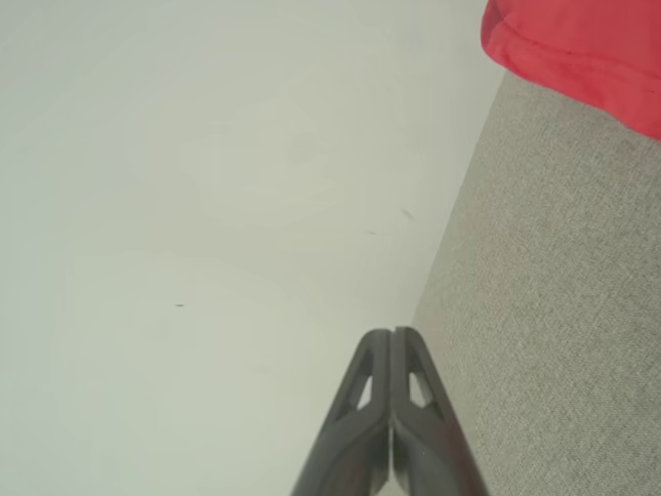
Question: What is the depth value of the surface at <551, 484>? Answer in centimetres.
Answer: 20.8 centimetres.

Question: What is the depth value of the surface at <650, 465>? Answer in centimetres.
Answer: 15.7 centimetres.

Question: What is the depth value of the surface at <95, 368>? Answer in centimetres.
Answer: 68.4 centimetres.

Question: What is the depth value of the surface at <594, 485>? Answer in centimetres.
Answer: 18.0 centimetres.

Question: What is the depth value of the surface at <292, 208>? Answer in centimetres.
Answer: 59.6 centimetres.

